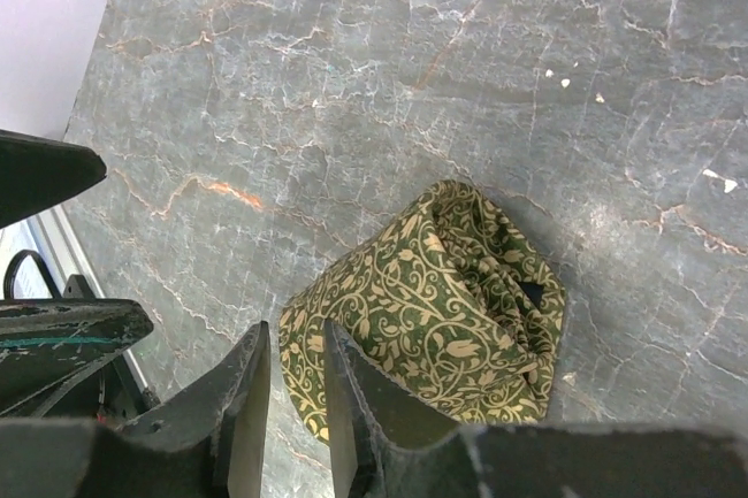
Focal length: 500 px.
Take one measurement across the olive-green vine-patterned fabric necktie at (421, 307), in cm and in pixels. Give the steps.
True span ≈ 9.9 cm
Edges: (280, 321), (564, 293)
Apparent span = √((564 − 280)² + (321 − 293)²) = 285 px
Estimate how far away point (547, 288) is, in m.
0.17
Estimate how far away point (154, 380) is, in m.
0.36
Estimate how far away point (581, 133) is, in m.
0.17
